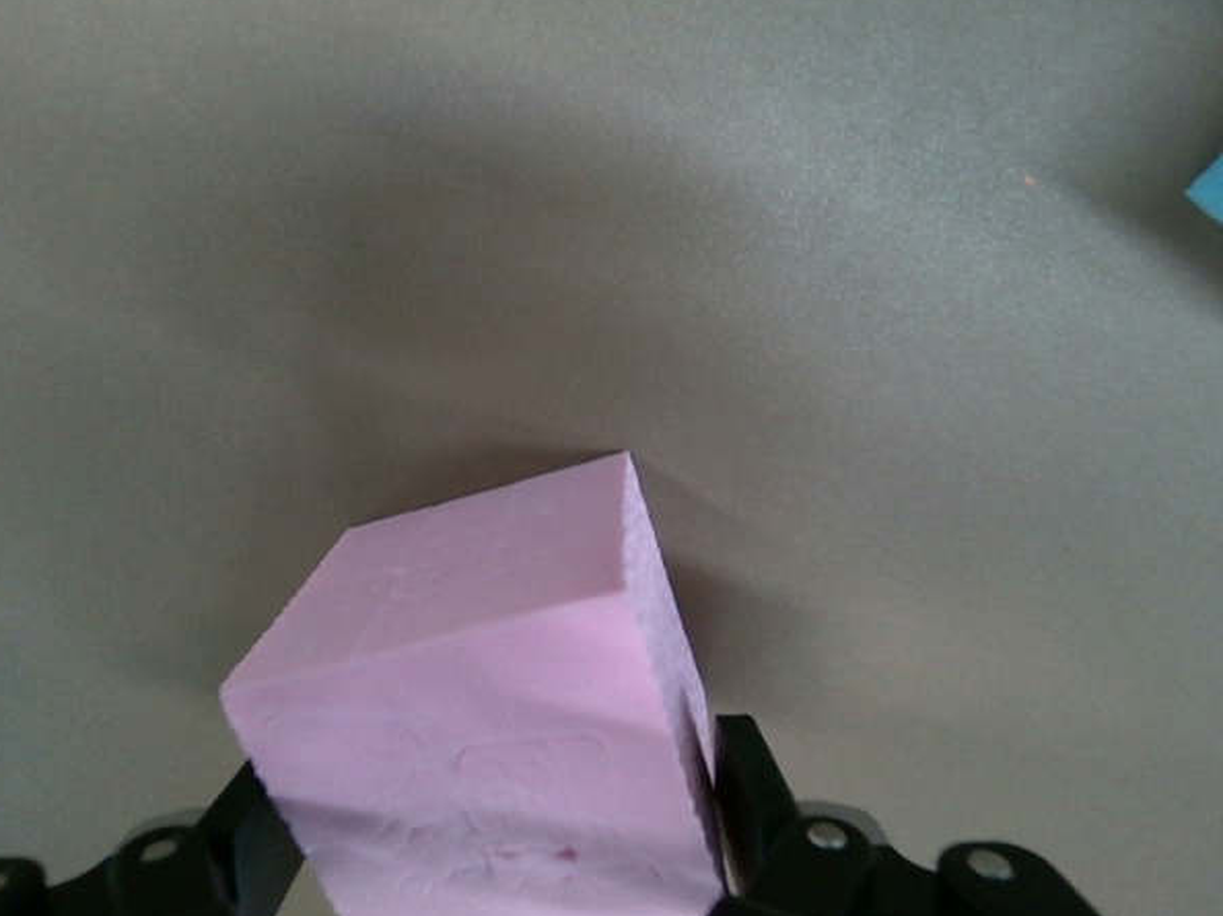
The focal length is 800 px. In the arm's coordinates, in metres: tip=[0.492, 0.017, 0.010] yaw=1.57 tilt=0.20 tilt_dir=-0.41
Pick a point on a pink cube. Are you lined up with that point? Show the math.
Pink cube: pixel (470, 717)
Spot straight below the gripper: (516, 741)
Gap right in the picture ≈ 0.001 m
Gap up in the picture ≈ 0.039 m
Picture right, in the arm's axes = (cos(yaw), sin(yaw)) = (cos(1.57), sin(1.57)) = (0.001, 1.000)
Picture up, in the arm's axes = (-sin(yaw), cos(yaw)) = (-1.000, 0.001)
Move = gap right × picture right + gap up × picture up = 0.001 × (0.001, 1.000) + 0.039 × (-1.000, 0.001) = (-0.039, 0.001) m
New position = tip + move = (0.492, 0.017) + (-0.039, 0.001) = (0.453, 0.018) m
Length of the move = √((-0.039)² + 0.001²) = 0.039 m
Lined up (within 0.02 m)? 0.039 ≥ 0.02, so no
